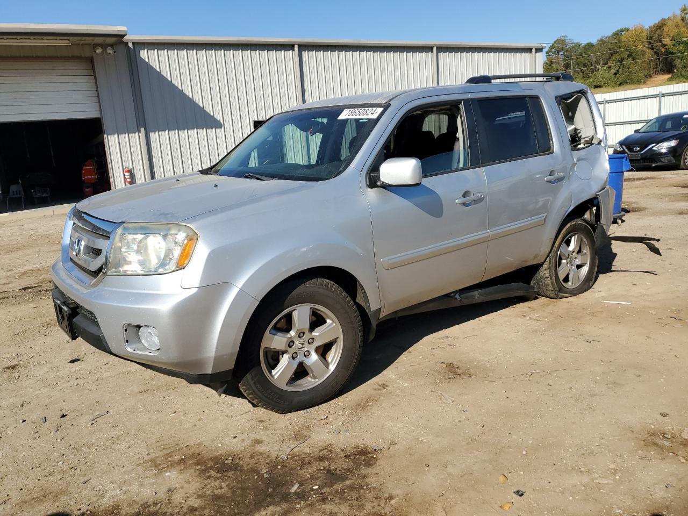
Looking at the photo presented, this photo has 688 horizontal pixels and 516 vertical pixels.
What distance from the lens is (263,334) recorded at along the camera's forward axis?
3209mm

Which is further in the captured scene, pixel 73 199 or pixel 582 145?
pixel 73 199

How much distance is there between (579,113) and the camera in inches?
217

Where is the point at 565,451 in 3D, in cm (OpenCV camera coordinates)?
(112, 97, 294)

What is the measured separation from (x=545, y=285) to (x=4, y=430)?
4203 mm

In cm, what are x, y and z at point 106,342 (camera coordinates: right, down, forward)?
(-127, 45, 313)

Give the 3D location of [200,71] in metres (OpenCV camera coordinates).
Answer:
(-3.84, -5.00, 15.63)

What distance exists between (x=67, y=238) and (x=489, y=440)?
9.72ft

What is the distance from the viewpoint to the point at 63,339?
4965 mm

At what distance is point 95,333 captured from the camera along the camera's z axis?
3195 mm

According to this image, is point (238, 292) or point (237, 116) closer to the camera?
point (238, 292)

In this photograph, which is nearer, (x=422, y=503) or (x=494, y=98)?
(x=422, y=503)

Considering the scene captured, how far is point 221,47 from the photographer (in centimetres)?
1585

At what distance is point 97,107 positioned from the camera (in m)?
15.0

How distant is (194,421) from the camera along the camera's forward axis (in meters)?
3.51

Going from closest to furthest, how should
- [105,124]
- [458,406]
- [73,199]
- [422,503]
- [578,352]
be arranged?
[422,503] < [458,406] < [578,352] < [105,124] < [73,199]

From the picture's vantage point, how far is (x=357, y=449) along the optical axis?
10.1ft

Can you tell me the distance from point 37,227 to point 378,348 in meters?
10.7

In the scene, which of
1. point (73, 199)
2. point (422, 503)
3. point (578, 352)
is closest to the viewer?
point (422, 503)

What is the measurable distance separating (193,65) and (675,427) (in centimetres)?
1497

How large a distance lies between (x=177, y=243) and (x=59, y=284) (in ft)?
3.66

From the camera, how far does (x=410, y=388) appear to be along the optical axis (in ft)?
12.3

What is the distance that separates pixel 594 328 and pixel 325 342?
7.79 ft
